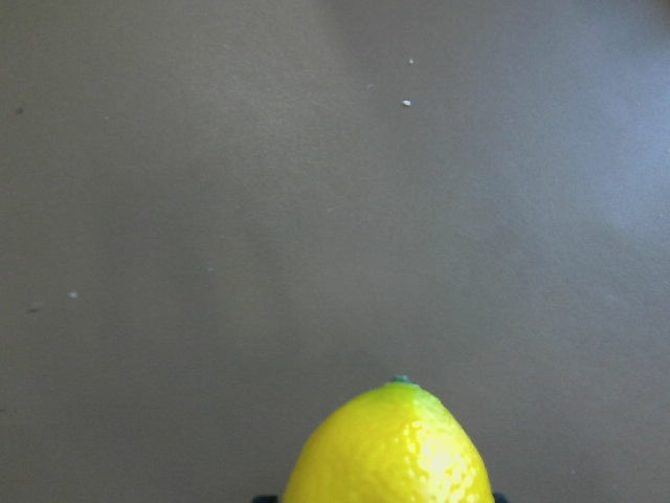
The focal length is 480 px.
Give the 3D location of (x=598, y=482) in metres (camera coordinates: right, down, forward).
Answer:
(0.097, 0.086, 0.179)

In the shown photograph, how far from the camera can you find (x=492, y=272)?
0.666 feet

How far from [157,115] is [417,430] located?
0.181 metres

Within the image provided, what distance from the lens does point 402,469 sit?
0.117m

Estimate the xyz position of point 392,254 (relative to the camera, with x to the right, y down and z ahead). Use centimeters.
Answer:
(2.4, 0.2, 20.5)

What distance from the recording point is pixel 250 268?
0.666 ft

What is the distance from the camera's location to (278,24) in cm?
24.2

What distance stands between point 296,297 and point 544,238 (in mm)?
109

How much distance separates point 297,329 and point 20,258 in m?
0.121

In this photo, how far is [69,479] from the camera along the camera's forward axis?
0.178 metres

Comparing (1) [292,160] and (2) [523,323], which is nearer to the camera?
(2) [523,323]

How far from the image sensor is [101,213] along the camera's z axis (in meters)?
0.210

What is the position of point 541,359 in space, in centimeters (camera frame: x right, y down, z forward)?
(8.2, 4.4, 19.2)

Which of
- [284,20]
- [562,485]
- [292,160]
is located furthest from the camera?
[284,20]

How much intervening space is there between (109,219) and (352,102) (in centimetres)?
12.1

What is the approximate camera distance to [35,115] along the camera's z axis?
0.224 meters

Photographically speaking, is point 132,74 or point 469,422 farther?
point 132,74

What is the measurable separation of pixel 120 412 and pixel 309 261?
9.3cm

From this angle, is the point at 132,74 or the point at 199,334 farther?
the point at 132,74

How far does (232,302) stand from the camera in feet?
0.651

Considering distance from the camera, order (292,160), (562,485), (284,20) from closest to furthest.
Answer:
(562,485) < (292,160) < (284,20)

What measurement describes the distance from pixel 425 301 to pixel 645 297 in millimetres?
91

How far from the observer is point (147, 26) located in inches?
9.46
